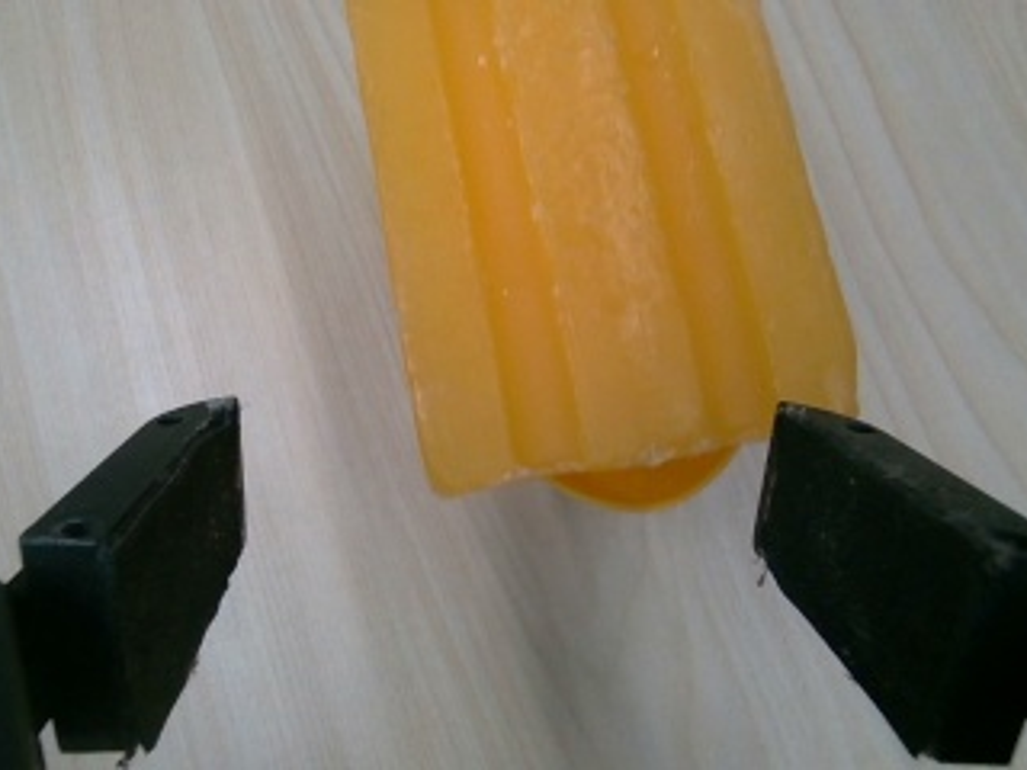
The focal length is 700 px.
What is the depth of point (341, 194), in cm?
20.5
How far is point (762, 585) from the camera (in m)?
0.183
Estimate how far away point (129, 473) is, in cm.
7.5
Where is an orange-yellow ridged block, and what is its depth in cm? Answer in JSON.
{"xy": [621, 299], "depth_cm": 10.8}
